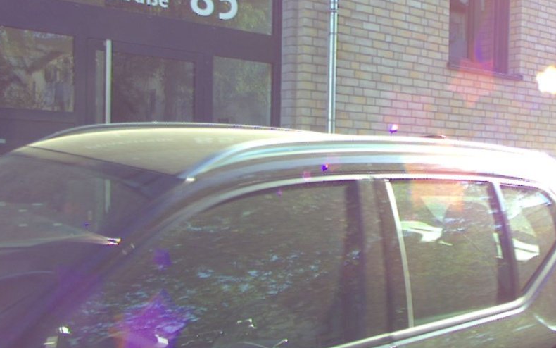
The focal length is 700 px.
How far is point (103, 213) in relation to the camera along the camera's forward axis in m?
1.54

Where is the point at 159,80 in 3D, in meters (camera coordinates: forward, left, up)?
(9.22, 1.58, 1.18)

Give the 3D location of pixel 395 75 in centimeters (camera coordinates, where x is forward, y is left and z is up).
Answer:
(740, -122, 99)

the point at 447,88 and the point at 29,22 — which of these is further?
the point at 447,88

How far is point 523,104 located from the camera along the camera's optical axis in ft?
29.1

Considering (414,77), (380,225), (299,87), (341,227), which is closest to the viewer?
(380,225)

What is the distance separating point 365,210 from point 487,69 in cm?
703

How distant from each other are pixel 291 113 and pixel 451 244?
4.17 meters

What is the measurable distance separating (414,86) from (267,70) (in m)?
1.63

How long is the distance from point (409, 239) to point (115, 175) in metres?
1.33

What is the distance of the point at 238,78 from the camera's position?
25.4 ft

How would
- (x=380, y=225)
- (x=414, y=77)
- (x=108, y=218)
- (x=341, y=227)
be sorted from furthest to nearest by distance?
(x=414, y=77) → (x=341, y=227) → (x=380, y=225) → (x=108, y=218)

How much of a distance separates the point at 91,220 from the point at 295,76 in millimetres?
5290

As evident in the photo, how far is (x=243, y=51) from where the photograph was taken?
642 cm

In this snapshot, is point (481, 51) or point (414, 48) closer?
point (414, 48)

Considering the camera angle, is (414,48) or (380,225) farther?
(414,48)

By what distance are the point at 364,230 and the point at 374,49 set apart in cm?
444

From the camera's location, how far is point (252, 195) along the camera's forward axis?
177cm

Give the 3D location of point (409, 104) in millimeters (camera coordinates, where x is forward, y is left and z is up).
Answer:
(7543, -1387, 702)

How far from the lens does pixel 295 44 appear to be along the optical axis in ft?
21.9

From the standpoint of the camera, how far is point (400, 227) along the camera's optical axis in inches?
107

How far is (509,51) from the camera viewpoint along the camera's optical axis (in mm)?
8911

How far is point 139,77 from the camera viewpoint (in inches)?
374
